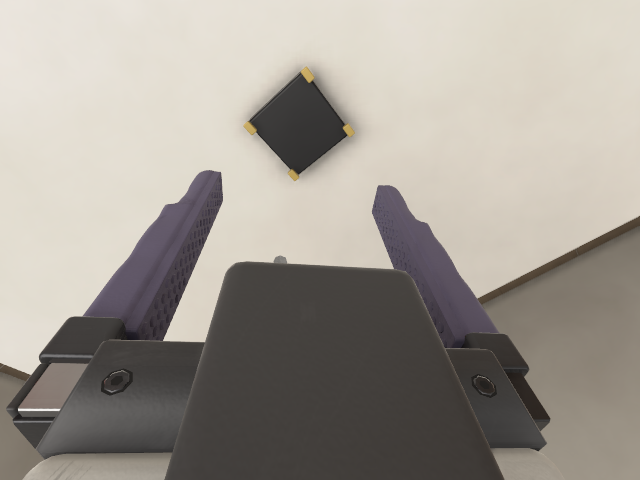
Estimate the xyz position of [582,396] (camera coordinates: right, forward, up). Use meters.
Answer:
(0.923, 1.099, -0.550)

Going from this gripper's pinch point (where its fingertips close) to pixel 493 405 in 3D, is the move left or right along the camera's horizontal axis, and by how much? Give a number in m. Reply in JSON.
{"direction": "right", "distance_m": 0.042}

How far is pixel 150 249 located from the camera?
9.9 centimetres

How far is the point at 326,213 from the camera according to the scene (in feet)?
1.039

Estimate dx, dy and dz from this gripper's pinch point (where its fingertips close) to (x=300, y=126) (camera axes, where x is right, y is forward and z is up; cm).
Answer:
(-0.5, 8.7, 6.7)

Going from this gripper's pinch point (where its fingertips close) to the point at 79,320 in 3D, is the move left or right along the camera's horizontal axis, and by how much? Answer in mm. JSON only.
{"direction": "left", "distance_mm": 45}

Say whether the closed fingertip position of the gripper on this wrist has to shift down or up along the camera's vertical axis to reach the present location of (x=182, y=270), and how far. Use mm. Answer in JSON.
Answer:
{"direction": "down", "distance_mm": 35}

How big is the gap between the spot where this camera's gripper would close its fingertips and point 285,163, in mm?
113

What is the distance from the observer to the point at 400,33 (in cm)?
23.3

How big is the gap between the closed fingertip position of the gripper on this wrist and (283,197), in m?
0.140

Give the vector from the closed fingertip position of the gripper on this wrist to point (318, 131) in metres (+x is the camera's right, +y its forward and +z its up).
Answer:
(0.009, 0.090, 0.064)

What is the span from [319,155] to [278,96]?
0.056m

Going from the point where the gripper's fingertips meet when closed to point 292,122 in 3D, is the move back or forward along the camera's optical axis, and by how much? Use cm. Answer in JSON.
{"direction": "forward", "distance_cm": 8.5}

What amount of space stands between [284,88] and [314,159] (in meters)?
0.060

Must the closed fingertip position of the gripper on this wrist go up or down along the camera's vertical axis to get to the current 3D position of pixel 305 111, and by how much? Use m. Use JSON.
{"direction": "up", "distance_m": 0.076}

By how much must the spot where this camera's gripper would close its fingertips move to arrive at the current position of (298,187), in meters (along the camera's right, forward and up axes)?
(-0.010, 0.132, 0.025)

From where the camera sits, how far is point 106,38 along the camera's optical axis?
22.4cm

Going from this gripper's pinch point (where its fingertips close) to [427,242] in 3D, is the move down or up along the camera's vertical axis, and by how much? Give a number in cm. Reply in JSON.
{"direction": "down", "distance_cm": 2.6}

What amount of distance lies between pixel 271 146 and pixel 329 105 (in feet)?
0.188

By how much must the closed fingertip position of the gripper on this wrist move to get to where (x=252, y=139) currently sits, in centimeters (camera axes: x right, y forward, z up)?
(-4.8, 10.4, 6.2)
